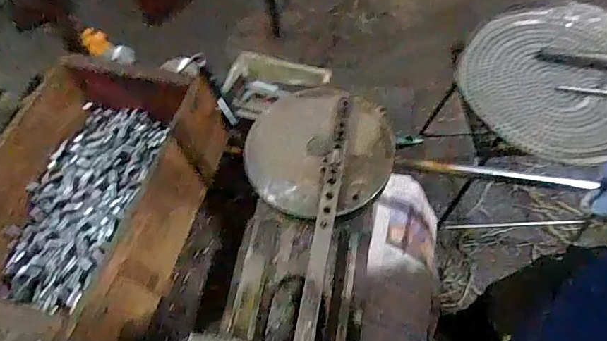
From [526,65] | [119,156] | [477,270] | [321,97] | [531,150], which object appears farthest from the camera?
[477,270]

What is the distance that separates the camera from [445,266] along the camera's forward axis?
1.299 m

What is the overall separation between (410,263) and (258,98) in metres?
0.374

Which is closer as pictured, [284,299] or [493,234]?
[284,299]

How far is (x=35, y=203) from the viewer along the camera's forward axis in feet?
2.015

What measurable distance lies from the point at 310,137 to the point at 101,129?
0.360 m

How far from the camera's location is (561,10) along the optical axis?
0.865 m

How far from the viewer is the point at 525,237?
51.00 inches

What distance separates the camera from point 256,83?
75.4cm

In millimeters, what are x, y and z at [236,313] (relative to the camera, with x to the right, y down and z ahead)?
(-73, 156, 469)

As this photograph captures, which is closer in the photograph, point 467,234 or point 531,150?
point 531,150

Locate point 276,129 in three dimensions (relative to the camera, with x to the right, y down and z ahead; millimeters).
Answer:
(-35, -54, 554)

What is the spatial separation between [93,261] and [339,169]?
367mm

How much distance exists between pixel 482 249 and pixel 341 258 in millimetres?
978

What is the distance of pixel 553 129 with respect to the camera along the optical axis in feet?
2.451

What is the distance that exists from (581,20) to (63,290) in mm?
1072

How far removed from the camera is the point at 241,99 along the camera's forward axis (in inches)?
29.19

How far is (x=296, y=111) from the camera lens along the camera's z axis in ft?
1.869

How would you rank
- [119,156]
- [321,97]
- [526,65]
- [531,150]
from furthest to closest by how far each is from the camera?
1. [526,65]
2. [531,150]
3. [119,156]
4. [321,97]

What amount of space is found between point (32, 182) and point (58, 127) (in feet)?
0.333

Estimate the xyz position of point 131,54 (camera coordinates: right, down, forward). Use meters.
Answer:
(-0.278, -0.189, 0.684)

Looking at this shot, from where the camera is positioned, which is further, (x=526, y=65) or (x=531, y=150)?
(x=526, y=65)

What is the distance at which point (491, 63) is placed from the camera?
2.736ft
